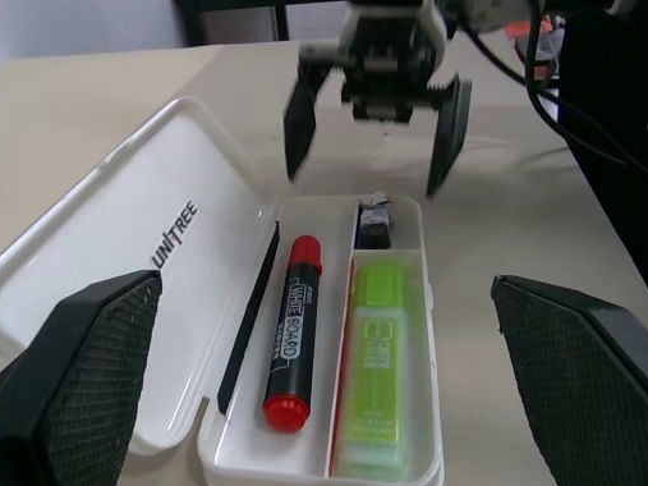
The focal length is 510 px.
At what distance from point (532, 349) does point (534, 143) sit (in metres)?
0.33

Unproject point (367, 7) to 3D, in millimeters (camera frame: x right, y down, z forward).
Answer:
(21, -118, 256)

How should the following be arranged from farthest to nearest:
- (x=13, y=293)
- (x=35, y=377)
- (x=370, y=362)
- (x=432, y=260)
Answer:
(x=432, y=260), (x=370, y=362), (x=13, y=293), (x=35, y=377)

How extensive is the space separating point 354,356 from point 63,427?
15.8cm

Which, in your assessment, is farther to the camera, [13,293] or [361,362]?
[361,362]

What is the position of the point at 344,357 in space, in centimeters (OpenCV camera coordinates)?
(0.8, 4.8, 21.2)

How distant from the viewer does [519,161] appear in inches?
13.99

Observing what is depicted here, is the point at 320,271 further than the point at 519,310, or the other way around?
the point at 320,271

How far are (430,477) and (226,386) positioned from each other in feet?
0.29

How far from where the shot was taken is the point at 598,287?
0.25 metres

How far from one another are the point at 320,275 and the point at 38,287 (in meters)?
0.13

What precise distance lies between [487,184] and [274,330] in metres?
0.18

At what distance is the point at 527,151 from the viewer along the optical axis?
1.206ft

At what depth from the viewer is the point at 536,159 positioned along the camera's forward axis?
35.8 centimetres

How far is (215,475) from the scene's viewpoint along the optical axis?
0.542 feet

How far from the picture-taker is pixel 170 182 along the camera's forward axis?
246mm

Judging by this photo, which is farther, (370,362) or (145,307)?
(370,362)

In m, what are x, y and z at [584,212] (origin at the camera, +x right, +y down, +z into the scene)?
(0.152, -0.017, 0.302)

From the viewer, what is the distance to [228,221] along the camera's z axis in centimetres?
28.1

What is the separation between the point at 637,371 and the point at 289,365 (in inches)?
5.98

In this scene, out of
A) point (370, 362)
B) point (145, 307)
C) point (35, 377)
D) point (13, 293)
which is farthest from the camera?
point (370, 362)

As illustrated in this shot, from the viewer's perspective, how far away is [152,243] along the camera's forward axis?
0.22 m

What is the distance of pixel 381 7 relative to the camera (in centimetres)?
25.5
